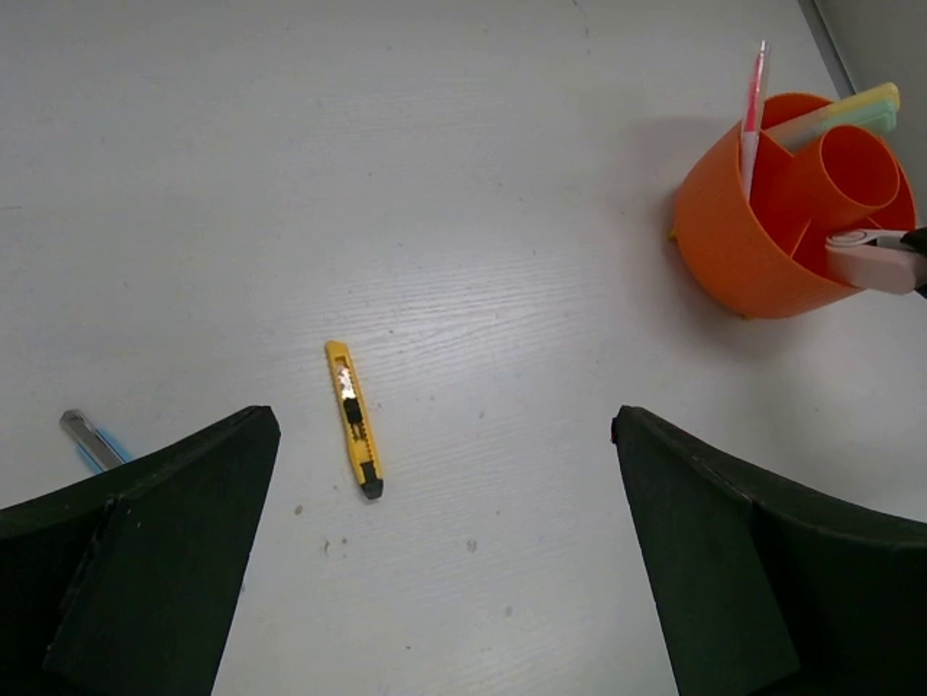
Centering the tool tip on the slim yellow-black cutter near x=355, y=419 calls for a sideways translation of 63 mm left.
